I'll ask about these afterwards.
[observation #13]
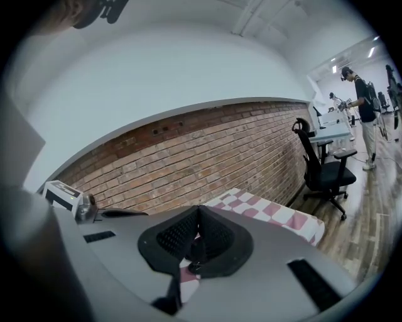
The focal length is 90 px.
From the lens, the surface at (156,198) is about 60.5 centimeters away.
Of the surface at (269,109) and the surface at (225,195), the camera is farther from the surface at (269,109).
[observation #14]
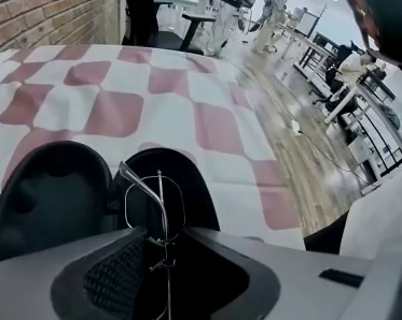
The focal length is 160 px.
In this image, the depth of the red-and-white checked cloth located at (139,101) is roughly 19.4 centimeters.
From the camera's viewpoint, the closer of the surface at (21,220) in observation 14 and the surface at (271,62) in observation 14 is the surface at (21,220) in observation 14.
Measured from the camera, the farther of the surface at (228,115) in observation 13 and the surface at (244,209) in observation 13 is the surface at (228,115) in observation 13.
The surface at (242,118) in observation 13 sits 81.2 centimeters from the camera.
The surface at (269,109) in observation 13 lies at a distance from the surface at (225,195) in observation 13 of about 110.9 centimeters.
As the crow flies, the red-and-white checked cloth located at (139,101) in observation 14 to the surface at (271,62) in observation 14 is 355.8 centimeters.
